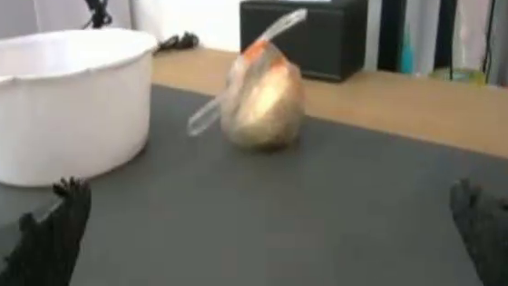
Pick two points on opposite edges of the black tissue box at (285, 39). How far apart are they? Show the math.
Real size ~ 22.8 cm
Edges: (239, 39), (366, 39)
Size in the image = 366 - 239 = 127 px
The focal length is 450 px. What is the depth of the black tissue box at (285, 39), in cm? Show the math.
Depth = focal length * real size / size in the image = 450 * 22.8 / 127 = 80.8 cm
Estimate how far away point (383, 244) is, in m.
0.384
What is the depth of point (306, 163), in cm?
51.2
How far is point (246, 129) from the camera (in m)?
0.510
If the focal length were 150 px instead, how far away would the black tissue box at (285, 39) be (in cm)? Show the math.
Depth = focal length * real size / size in the image = 150 * 22.8 / 127 = 26.9 cm
